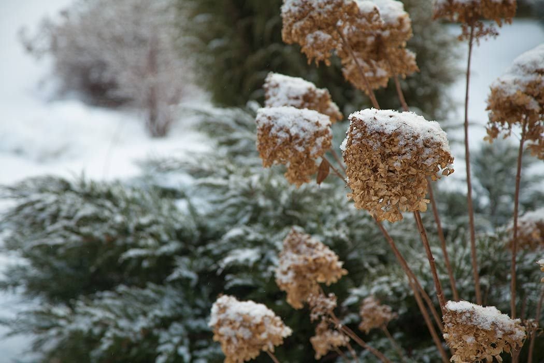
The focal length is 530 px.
[request] Looking at this photo, what's the depth of the woody brown stem at <469, 172>?
Options: 111.0 inches | 27.5 inches | 55.3 inches | 13.7 inches
[reply] 27.5 inches
